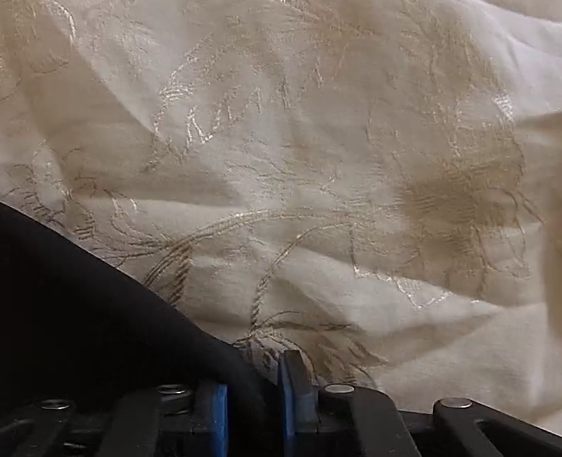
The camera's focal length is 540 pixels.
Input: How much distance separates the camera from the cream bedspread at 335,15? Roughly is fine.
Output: The cream bedspread at 335,15 sits about 18 cm away.
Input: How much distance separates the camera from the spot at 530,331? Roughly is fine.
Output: The spot at 530,331 sits about 18 cm away.
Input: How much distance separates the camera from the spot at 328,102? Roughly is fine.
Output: The spot at 328,102 sits about 17 cm away.
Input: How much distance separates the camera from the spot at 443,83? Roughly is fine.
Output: The spot at 443,83 sits about 18 cm away.
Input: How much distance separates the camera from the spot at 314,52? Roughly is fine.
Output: The spot at 314,52 sits about 17 cm away.
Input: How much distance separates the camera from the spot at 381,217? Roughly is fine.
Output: The spot at 381,217 sits about 17 cm away.
